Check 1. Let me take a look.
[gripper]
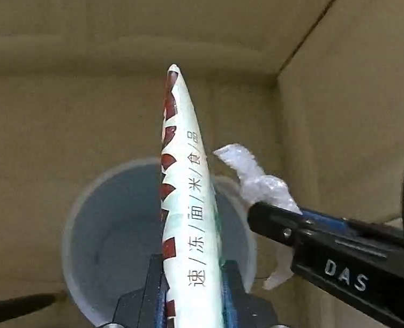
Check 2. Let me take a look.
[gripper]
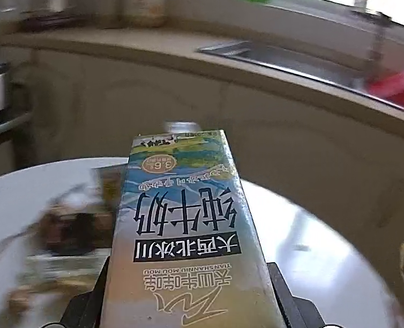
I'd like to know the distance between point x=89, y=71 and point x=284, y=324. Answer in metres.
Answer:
About 1.042 m, straight-line.
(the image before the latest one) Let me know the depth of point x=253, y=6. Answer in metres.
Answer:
The camera is 0.624 m from point x=253, y=6.
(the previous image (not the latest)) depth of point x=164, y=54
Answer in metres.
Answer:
Looks like 0.747 m.
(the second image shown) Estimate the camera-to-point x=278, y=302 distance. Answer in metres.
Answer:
Looks like 0.091 m.
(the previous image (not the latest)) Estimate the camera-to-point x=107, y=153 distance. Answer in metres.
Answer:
Its depth is about 0.733 m.
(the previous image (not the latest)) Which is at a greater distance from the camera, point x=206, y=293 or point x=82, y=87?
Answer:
Point x=82, y=87 is the farther one.
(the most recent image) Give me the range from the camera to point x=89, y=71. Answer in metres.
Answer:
It's roughly 0.995 m from the lens.
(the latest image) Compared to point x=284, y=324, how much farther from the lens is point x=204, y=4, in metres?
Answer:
My estimate is 1.266 m.
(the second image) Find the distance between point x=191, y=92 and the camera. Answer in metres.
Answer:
Somewhere near 0.879 m.
